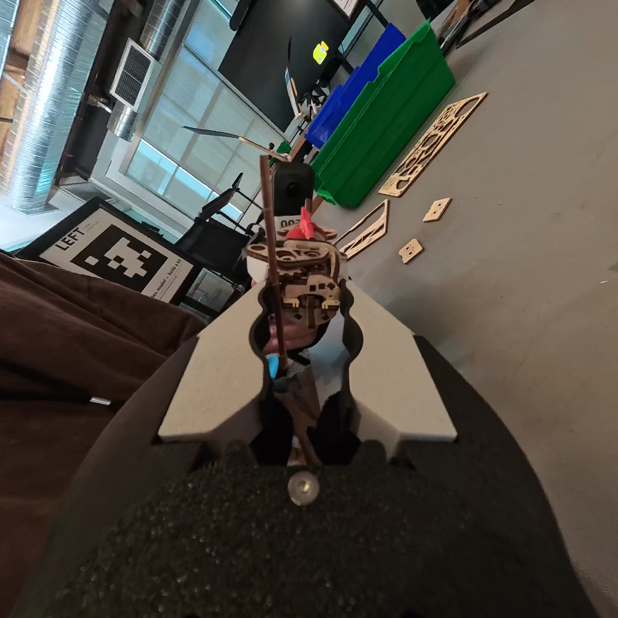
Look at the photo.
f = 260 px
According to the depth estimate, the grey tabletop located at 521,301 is 18 centimetres from the camera.
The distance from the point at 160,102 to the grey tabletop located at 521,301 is 583 centimetres.
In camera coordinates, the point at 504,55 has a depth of 37 centimetres.
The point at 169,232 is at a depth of 475 centimetres.
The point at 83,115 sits 361 centimetres from the camera.
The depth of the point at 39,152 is 265 centimetres.
